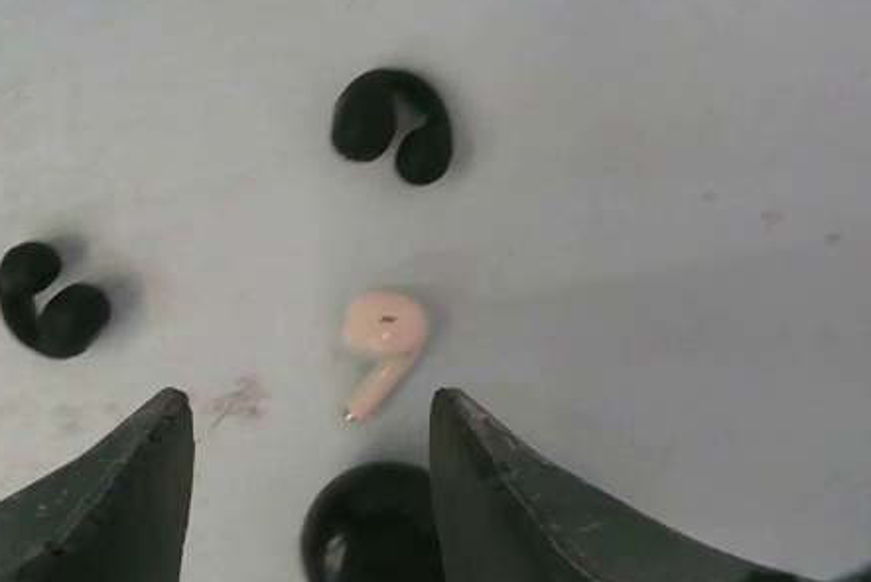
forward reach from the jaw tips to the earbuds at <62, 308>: 3.3 cm.
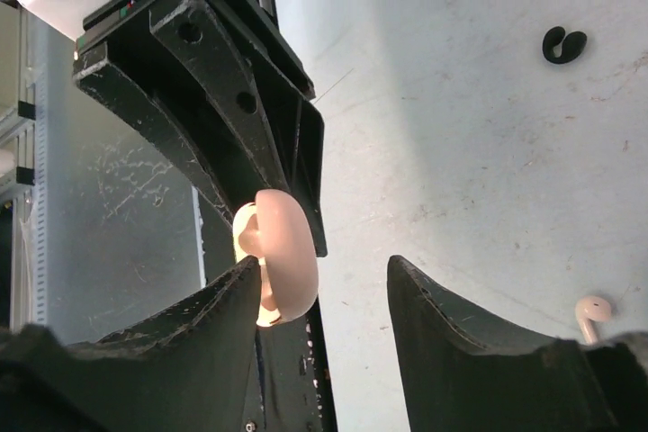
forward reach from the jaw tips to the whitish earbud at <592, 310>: 2.3 cm.
